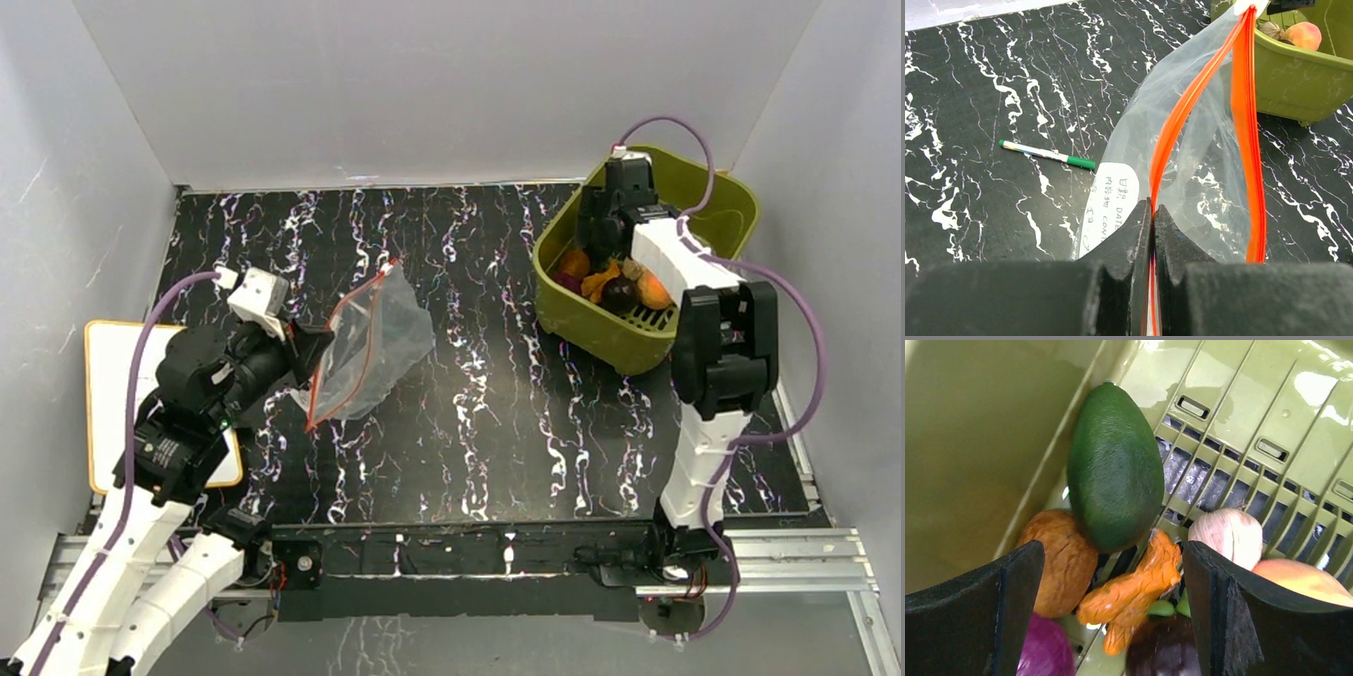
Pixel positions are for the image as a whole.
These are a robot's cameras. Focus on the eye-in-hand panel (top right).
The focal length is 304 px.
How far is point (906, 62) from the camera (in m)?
0.464
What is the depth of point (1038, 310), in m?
0.031
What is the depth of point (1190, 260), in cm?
7.9
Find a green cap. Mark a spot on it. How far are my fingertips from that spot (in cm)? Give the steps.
Where the fingertips would meet: pixel (1152, 209), depth ≈ 14.9 cm
Green cap: pixel (1080, 163), depth ≈ 43.2 cm
Ahead = object depth − fingertip depth = 43.2 − 14.9 = 28.3 cm
Right of the fingertips ≈ -10.6 cm
Down from the fingertips ≈ -3.0 cm
Straight-line distance = √(ahead² + right² + down²) = √(28.3² + (-10.6)² + (-3.0)²) = 30.4 cm
